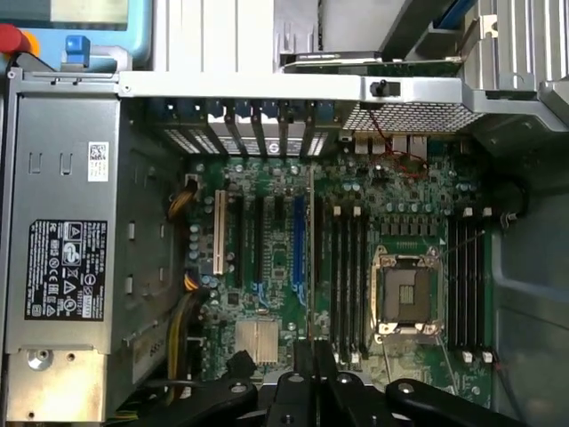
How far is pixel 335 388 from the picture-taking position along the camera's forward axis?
0.328ft

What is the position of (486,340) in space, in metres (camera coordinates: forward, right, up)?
(0.365, 0.214, -0.129)

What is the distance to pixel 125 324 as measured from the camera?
0.798 feet

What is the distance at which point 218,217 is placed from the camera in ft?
1.175

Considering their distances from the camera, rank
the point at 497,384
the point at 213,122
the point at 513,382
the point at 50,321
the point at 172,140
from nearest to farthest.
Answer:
the point at 50,321 → the point at 213,122 → the point at 172,140 → the point at 513,382 → the point at 497,384

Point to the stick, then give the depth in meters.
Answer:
(310, 258), 0.365 meters

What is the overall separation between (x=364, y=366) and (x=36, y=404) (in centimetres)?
28.4

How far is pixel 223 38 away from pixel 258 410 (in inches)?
15.92

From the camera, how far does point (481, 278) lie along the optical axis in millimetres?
368

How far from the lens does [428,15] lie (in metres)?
0.300

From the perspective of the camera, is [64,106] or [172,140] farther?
[172,140]

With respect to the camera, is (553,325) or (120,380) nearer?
(120,380)

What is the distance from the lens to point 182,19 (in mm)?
401

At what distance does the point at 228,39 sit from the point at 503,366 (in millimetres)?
458

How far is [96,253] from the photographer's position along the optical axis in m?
0.223

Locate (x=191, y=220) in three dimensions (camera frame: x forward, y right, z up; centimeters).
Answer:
(37.2, -9.8, -0.3)

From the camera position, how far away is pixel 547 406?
0.290 metres

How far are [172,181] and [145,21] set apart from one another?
0.178 m
